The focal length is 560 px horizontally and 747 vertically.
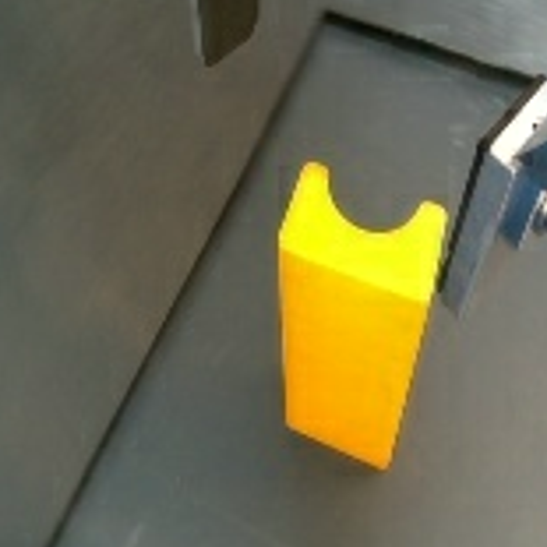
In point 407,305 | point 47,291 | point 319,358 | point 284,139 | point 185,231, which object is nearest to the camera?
point 407,305

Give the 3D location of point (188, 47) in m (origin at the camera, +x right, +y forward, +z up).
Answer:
(-0.045, 0.293, 0.090)

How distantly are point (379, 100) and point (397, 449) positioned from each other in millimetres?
171

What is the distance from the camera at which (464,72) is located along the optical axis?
13.78 inches

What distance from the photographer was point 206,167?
0.958 feet

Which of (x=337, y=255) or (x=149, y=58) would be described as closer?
(x=337, y=255)

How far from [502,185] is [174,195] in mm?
200

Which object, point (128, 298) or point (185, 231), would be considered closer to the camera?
point (128, 298)

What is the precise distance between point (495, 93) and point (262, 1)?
0.152 m

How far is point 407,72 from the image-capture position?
353mm

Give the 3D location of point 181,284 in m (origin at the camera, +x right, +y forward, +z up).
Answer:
(-0.045, 0.276, -0.004)

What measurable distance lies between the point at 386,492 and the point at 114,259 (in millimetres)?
143

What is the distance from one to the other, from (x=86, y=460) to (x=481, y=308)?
19.2 centimetres

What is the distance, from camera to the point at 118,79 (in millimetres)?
264

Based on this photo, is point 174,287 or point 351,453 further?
point 174,287

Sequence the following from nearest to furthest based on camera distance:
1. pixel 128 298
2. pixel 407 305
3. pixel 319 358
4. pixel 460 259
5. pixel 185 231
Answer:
pixel 460 259
pixel 407 305
pixel 319 358
pixel 128 298
pixel 185 231

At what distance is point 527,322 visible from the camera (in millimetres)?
268

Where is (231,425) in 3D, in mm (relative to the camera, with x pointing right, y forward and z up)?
(-19, 252, -51)

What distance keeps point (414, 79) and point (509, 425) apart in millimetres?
178

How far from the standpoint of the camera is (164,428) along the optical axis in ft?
0.830

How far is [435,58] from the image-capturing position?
355mm

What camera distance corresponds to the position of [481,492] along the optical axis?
0.233m

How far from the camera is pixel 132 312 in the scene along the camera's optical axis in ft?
0.844
